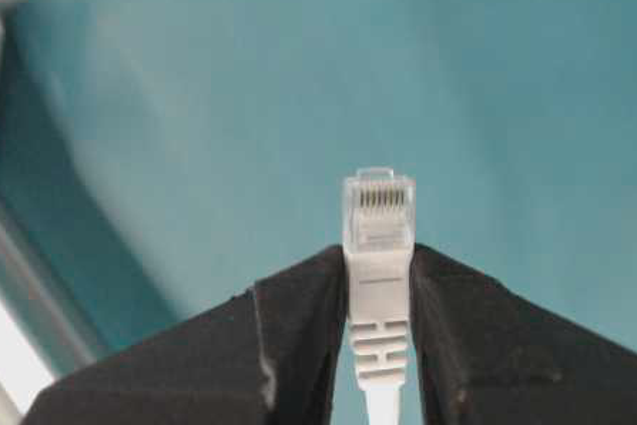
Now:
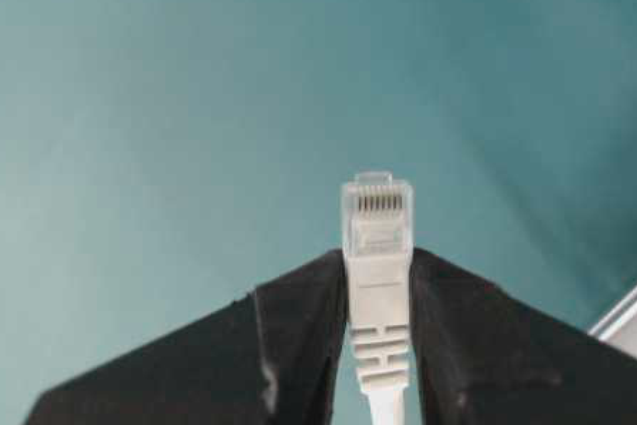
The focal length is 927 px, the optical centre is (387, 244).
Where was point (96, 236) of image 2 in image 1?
out of view
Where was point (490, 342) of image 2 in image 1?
on the gripper
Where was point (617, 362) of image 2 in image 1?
on the gripper
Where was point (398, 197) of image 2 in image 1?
moved
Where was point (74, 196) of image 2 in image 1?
out of view
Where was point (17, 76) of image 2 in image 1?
out of view
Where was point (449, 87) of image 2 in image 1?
out of view
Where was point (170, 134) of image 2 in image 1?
out of view
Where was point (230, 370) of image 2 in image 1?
on the gripper
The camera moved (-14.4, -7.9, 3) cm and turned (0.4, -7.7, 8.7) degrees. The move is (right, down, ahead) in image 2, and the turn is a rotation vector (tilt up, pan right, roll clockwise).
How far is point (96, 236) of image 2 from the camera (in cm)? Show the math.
Same point in image 1: out of view, so can't triangulate
Estimated depth ≈ 24.3 cm
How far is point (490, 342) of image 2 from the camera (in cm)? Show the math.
Same point in image 1: it moves with the camera, so can't triangulate
Estimated depth ≈ 9.5 cm
